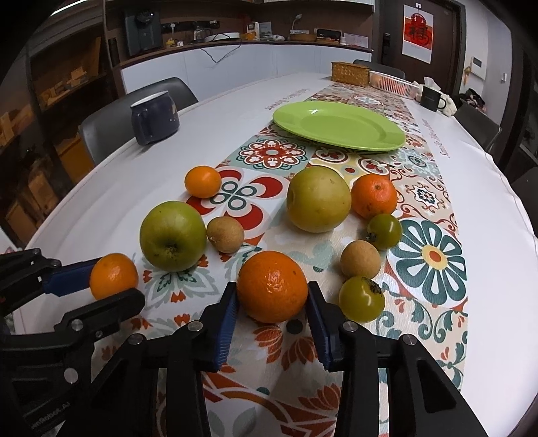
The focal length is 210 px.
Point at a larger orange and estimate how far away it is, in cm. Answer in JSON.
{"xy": [272, 286], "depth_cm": 9.7}
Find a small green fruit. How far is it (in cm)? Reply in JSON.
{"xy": [361, 298], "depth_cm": 10.3}
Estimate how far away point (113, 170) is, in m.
0.271
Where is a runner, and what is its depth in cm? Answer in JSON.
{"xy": [430, 255], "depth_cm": 14.1}
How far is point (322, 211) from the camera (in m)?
0.133
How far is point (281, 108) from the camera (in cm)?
32.0
